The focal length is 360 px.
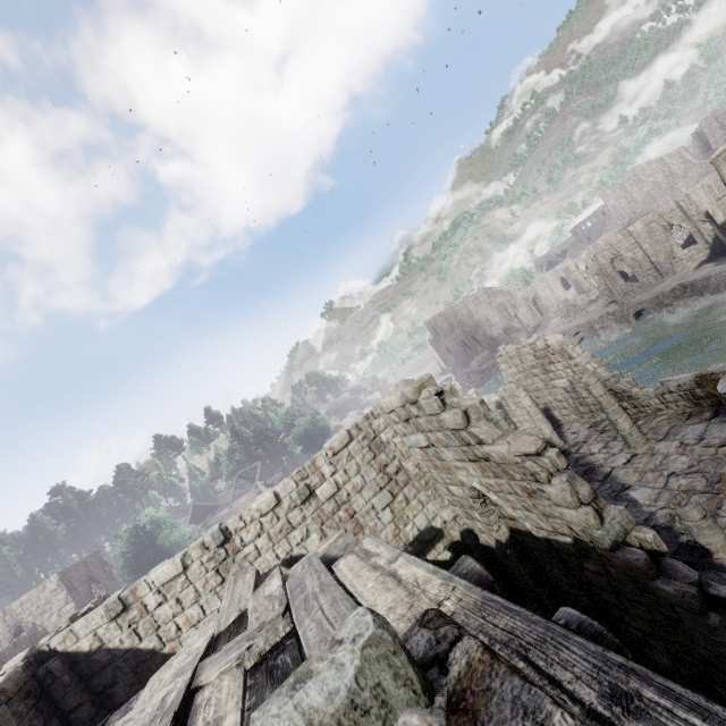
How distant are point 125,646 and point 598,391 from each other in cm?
1570

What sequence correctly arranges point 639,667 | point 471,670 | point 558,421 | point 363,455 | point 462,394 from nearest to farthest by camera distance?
point 471,670
point 639,667
point 363,455
point 558,421
point 462,394

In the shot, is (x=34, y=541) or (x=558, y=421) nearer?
(x=558, y=421)

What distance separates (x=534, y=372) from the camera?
18891 mm

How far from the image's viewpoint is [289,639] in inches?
168

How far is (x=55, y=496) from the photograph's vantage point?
223 feet

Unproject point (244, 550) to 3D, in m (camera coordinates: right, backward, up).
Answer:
(-3.02, -9.26, -4.79)

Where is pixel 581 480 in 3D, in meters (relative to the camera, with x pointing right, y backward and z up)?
(3.86, -6.41, -2.07)

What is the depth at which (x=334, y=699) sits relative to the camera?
1.19m

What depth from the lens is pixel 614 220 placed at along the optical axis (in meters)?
68.1

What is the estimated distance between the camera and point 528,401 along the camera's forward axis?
54.1 feet

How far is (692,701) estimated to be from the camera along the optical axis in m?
1.34

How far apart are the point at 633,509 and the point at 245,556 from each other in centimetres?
1128

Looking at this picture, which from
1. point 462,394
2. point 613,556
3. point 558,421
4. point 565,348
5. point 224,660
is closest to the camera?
point 224,660

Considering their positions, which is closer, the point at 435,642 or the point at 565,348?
the point at 435,642

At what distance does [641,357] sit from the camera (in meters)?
29.6

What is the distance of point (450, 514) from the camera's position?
417 inches

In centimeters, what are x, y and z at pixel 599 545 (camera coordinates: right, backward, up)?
(396, -607, -304)

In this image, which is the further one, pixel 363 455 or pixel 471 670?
pixel 363 455

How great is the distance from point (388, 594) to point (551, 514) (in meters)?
4.83

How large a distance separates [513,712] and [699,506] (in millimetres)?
10403

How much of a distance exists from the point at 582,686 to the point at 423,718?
1261mm

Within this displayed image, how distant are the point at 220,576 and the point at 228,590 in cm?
172
